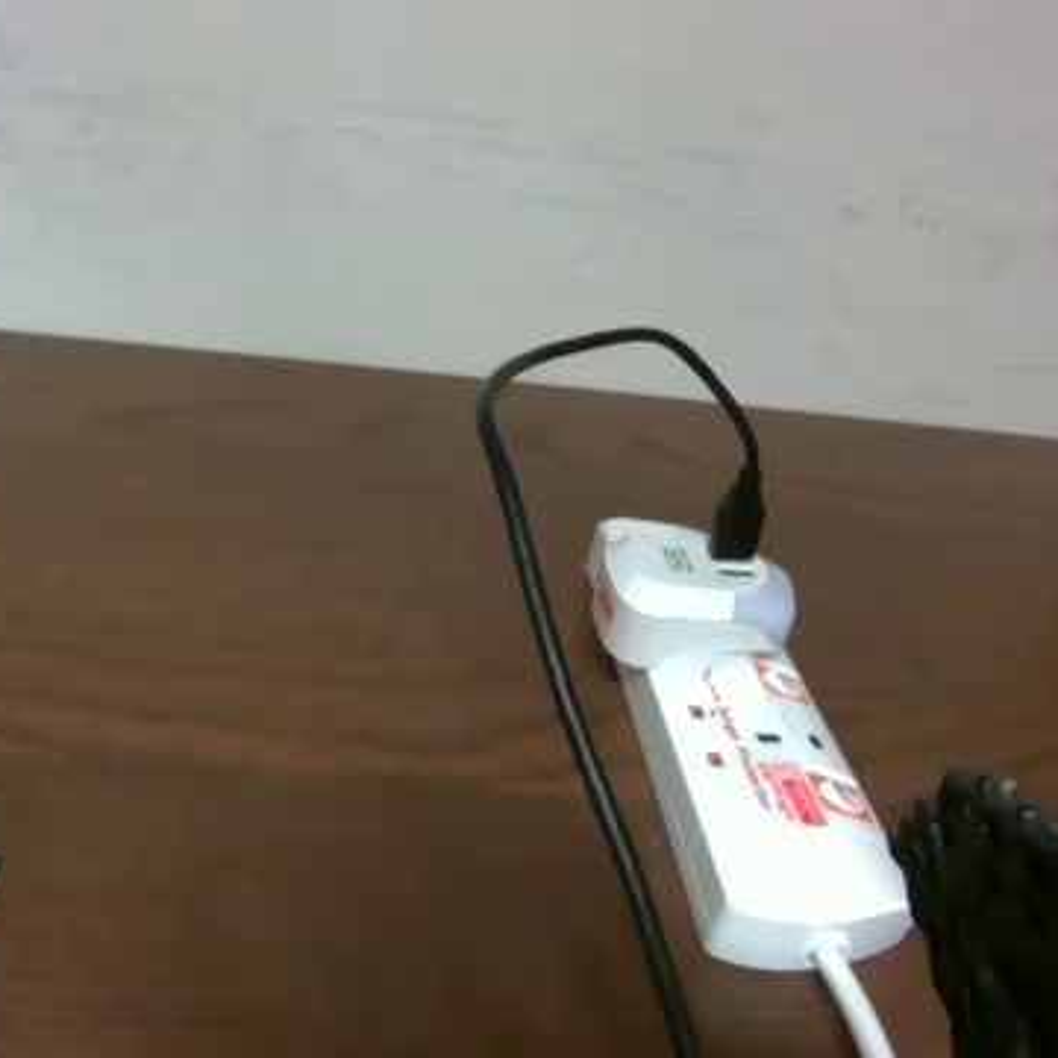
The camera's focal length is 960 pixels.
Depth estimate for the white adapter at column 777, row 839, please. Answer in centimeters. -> approximately 27.5 centimeters
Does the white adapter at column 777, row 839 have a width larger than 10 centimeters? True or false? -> false
